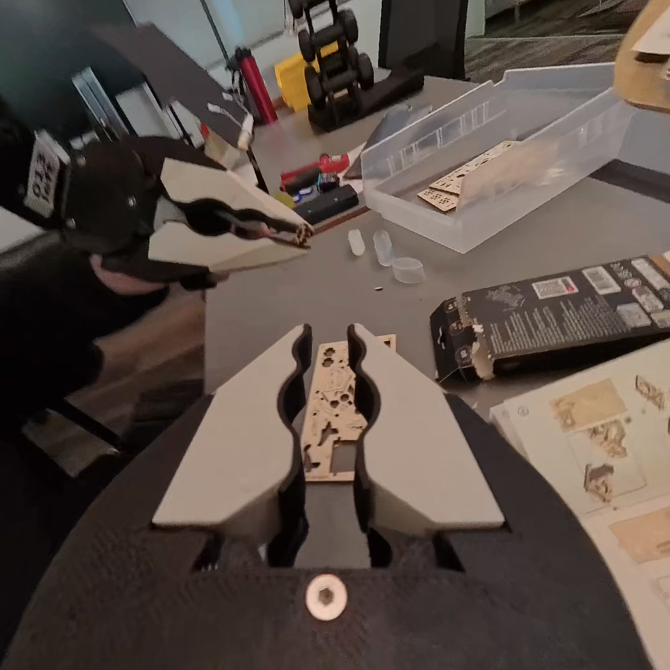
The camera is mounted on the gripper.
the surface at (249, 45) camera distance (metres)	4.12
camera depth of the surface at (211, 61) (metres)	4.09
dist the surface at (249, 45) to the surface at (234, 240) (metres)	5.10
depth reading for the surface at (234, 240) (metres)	0.22
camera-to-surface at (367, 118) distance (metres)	1.01
